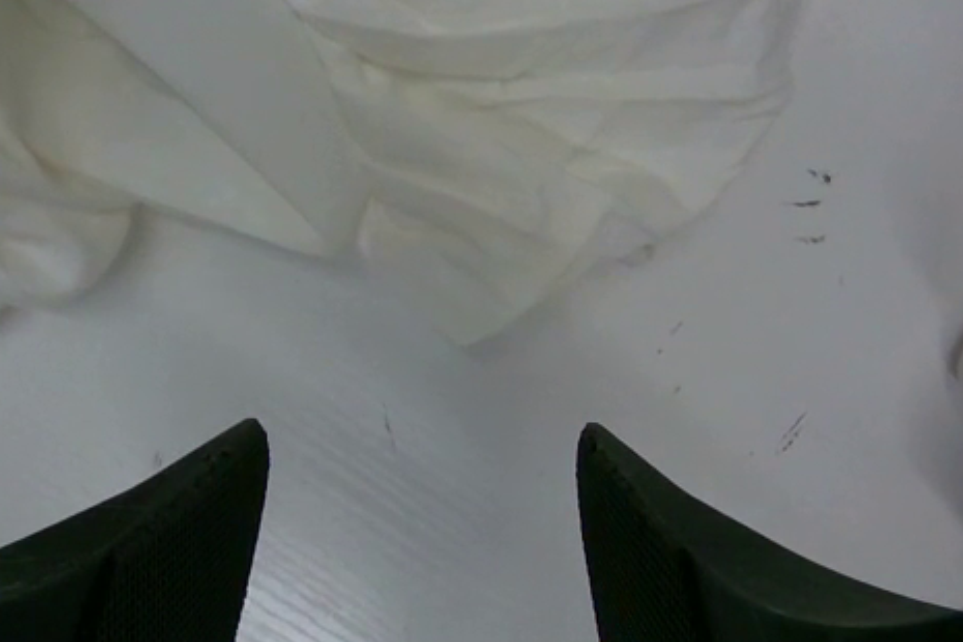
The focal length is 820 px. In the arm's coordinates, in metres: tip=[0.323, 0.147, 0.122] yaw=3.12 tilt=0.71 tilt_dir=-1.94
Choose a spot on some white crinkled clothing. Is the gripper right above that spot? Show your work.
White crinkled clothing: at (489, 63)
Where the gripper would land: (334, 327)
Offset right in the image ≈ 0.031 m
Offset up in the image ≈ 0.074 m
Image right, in the arm's axes = (cos(yaw), sin(yaw)) = (cos(3.12), sin(3.12)) = (-1.000, 0.022)
Image up, in the arm's axes = (-sin(yaw), cos(yaw)) = (-0.022, -1.000)
Move = offset right × image right + offset up × image up = 0.031 × (-1.000, 0.022) + 0.074 × (-0.022, -1.000) = (-0.033, -0.073) m
New position = tip + move = (0.323, 0.147) + (-0.033, -0.073) = (0.290, 0.074) m
Distance to move = √((-0.033)² + (-0.073)²) = 0.080 m
Lined up (within 0.02 m)? 0.080 ≥ 0.02, so no
